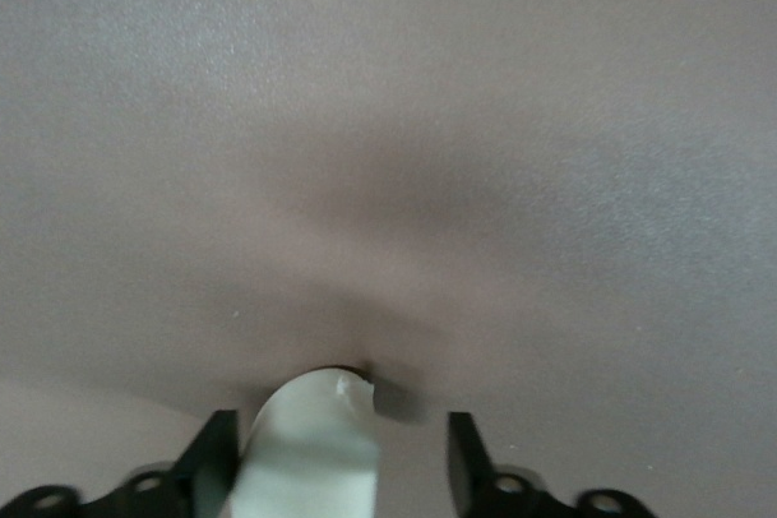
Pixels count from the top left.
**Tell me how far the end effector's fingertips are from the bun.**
1.4in

